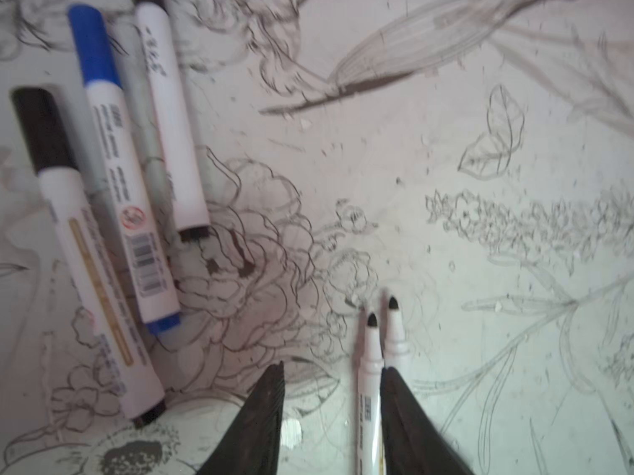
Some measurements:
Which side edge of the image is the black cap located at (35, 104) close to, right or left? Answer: left
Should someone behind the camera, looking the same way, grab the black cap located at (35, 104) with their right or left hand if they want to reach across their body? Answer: right
